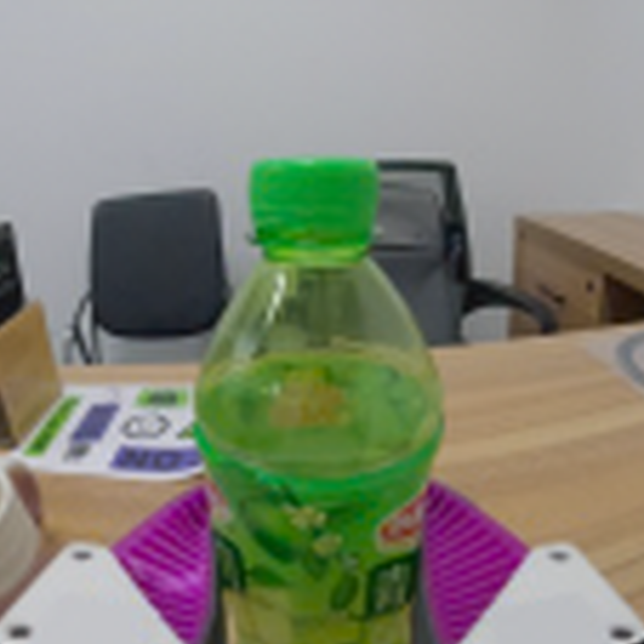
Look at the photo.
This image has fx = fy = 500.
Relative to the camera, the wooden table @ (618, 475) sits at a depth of 0.276 m.
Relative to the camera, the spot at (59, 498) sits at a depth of 0.285 m.
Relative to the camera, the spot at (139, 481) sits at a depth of 0.309 m.
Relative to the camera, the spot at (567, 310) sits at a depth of 0.998 m.
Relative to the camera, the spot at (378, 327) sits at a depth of 0.095 m.
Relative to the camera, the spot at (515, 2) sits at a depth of 1.330 m.
